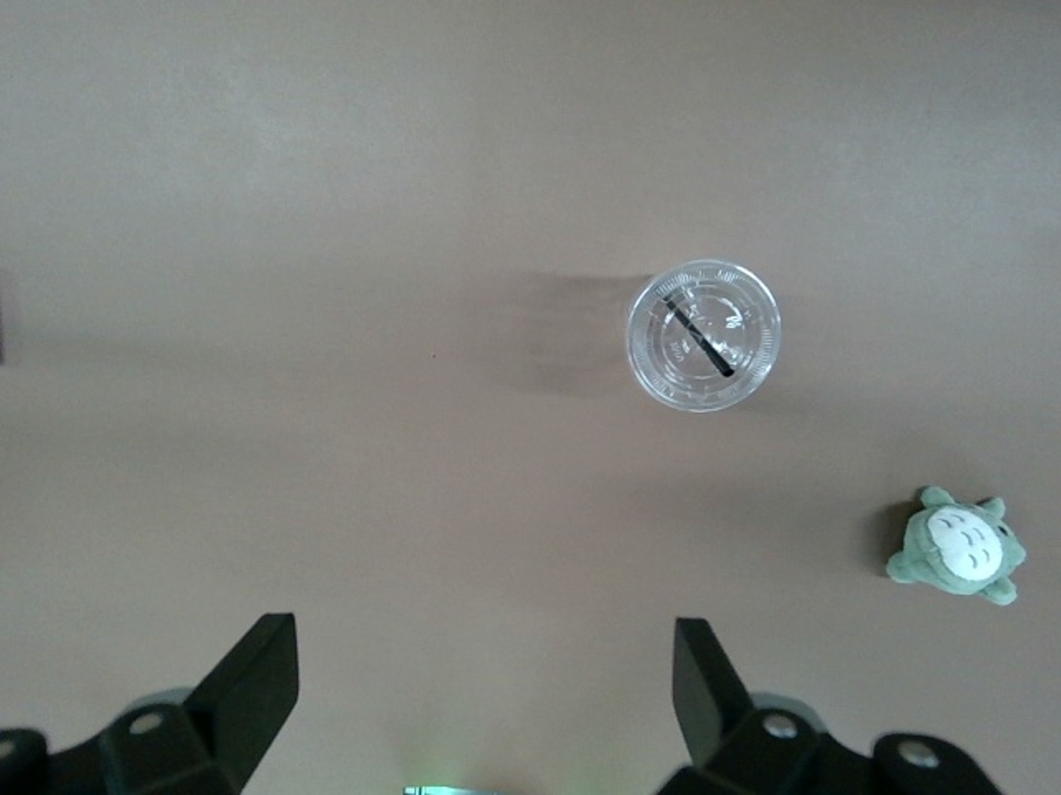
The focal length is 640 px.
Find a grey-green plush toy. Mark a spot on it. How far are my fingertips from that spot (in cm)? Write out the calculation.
Where the fingertips would meet: pixel (492, 633), depth: about 16.4 cm
Grey-green plush toy: pixel (959, 547), depth: about 53.8 cm
Ahead = object depth - fingertip depth = 53.8 - 16.4 = 37.4 cm
Right of the fingertips: about 37.0 cm
Down from the fingertips: about 6.5 cm
Total distance = sqrt(ahead^2 + right^2 + down^2) = sqrt(37.4^2 + 37.0^2 + 6.5^2) = 53.0 cm
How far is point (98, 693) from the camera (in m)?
0.649
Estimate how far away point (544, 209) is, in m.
0.527
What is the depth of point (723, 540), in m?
0.600
